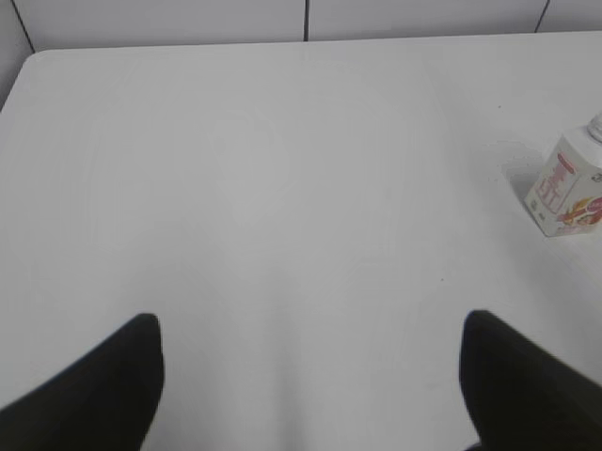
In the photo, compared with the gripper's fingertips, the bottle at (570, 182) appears higher.
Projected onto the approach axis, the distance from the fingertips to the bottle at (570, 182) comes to 30 centimetres.
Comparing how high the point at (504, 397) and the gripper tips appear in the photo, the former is lower.
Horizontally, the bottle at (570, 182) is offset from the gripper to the right.
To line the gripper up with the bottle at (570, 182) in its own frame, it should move 24 centimetres to the right and 5 centimetres down.
